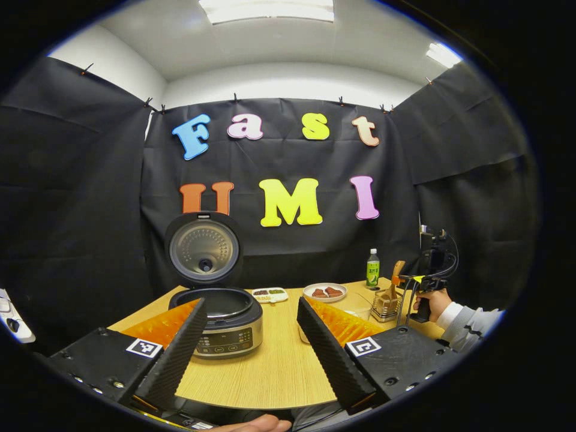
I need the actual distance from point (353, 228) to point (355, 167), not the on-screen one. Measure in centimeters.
45.6
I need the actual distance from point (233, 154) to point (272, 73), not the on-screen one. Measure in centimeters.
162.1
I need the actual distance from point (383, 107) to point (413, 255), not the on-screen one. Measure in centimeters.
141.7
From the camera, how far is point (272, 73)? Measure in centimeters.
168.1
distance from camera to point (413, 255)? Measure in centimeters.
113.8
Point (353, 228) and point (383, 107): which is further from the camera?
point (383, 107)
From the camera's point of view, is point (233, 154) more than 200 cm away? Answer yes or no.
no
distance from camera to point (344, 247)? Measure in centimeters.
112.6
